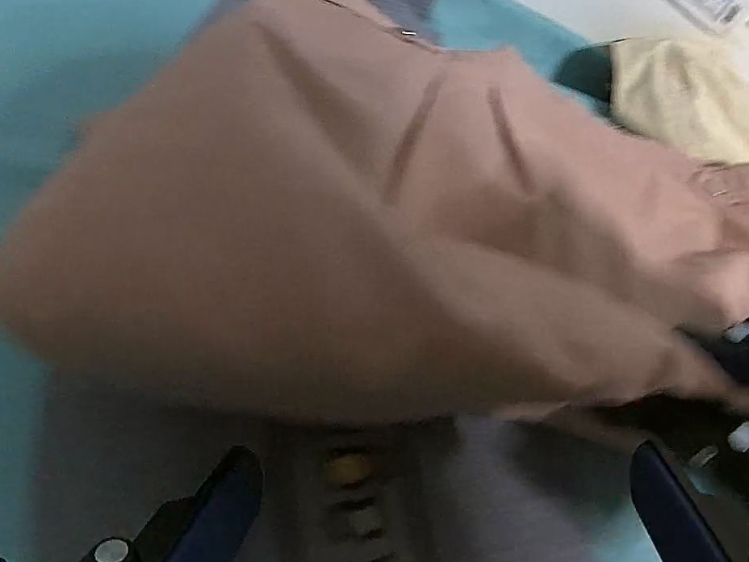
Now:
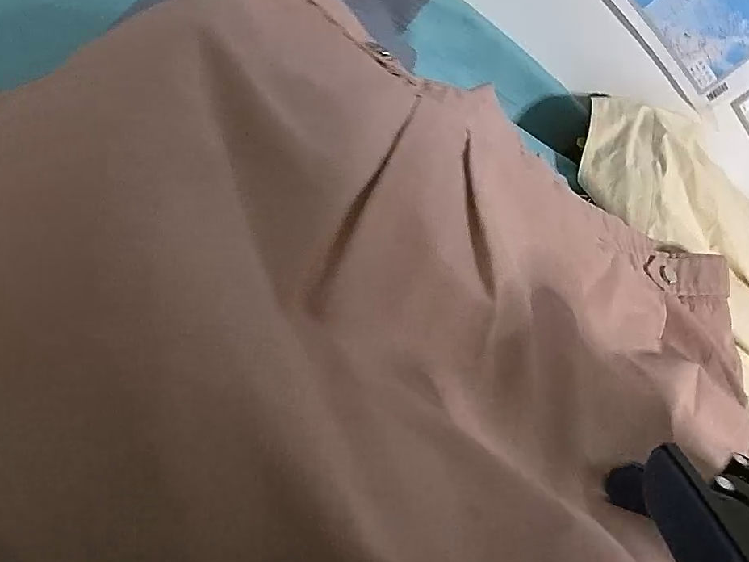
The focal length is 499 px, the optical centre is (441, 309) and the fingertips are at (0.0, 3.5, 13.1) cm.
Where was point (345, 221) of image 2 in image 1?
[399, 152]
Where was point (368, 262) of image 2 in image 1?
[425, 178]
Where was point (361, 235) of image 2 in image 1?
[415, 160]
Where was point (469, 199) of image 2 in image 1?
[503, 132]
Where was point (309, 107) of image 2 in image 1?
[354, 77]
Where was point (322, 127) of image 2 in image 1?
[368, 90]
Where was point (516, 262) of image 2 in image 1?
[555, 176]
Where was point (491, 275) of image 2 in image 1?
[533, 187]
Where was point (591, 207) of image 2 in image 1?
[625, 134]
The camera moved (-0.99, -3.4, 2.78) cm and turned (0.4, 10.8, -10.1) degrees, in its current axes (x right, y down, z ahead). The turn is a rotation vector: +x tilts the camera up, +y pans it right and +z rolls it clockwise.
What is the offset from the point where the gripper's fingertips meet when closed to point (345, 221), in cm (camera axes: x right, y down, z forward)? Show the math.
Match in image 1: (399, 152)
Lens distortion: small
Corrected for the turn = (399, 152) rotated by (-0.4, -10.8, 10.1) degrees = (331, 138)
Disparity in y = 138 - 221 = -83 px
Pixels from centre = 138 - 309 = -171 px
Depth = (focal length * move down - pixels from centre * move ahead) / disparity = (499 * (-3.4) - (-171) * 2.78) / (-83) = (-1696.6 - (-475.38)) / (-83) = -1221.22 / (-83) = 14.7 cm
Right of the camera = (x - centre x) * depth / focal length = (345 - 441) * 14.7 / 499 = -2.8 cm
Down from the camera = (y - centre y) * depth / focal length = (221 - 309) * 14.7 / 499 = -2.6 cm
From the fingertips = (right, down, depth) - fingertips = (-2.8, -2.6, 14.7) - (0.0, 3.5, 13.1) = (-2.8, -6.1, 1.6) cm
Would the fingertips close on that exact spot? no
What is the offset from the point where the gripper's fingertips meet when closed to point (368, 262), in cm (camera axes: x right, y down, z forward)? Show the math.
Match in image 1: (425, 178)
Lens distortion: small
Corrected for the turn = (425, 178) rotated by (-0.4, -10.8, 10.1) degrees = (353, 170)
Disparity in y = 170 - 262 = -92 px
Pixels from centre = 170 - 309 = -139 px
Depth = (focal length * move down - pixels from centre * move ahead) / disparity = (499 * (-3.4) - (-139) * 2.78) / (-92) = (-1696.6 - (-386.42)) / (-92) = -1310.18 / (-92) = 14.2 cm
Right of the camera = (x - centre x) * depth / focal length = (368 - 441) * 14.2 / 499 = -2.1 cm
Down from the camera = (y - centre y) * depth / focal length = (262 - 309) * 14.2 / 499 = -1.3 cm
From the fingertips = (right, down, depth) - fingertips = (-2.1, -1.3, 14.2) - (0.0, 3.5, 13.1) = (-2.1, -4.8, 1.1) cm
Would the fingertips close on that exact spot? no
